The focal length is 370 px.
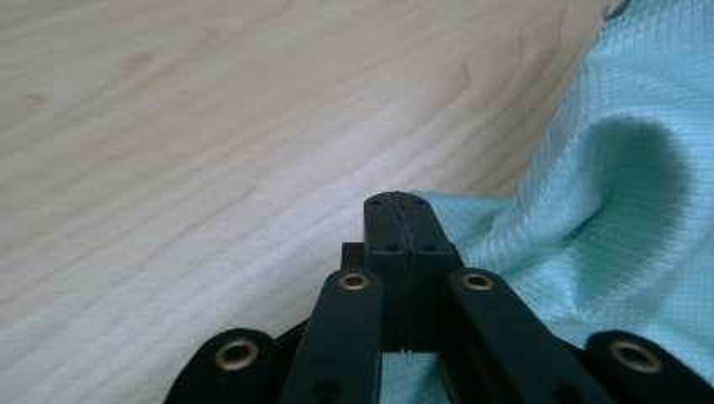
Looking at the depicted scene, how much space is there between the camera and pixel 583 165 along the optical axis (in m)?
0.12

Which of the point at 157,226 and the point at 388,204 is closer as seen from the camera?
the point at 388,204

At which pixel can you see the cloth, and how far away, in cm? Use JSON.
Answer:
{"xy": [622, 194], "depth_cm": 12.4}

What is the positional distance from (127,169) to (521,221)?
15.0cm

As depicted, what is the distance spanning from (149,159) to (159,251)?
0.139 ft

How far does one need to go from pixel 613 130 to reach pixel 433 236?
0.253 ft

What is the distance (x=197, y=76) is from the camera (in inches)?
6.88

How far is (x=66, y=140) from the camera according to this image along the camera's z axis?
0.492ft

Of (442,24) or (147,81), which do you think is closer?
(147,81)

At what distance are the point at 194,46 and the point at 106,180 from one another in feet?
0.27

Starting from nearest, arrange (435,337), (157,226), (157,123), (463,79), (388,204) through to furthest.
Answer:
1. (435,337)
2. (388,204)
3. (157,226)
4. (157,123)
5. (463,79)

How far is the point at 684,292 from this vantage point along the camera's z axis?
0.14 metres

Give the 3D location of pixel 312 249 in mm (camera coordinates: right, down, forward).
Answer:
(-16, 19, 140)

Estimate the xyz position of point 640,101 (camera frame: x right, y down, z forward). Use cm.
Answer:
(9.1, -3.2, 11.5)

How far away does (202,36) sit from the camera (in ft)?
0.62

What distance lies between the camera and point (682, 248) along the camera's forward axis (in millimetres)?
112

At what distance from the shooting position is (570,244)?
5.04 inches

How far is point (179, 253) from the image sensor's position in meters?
0.13
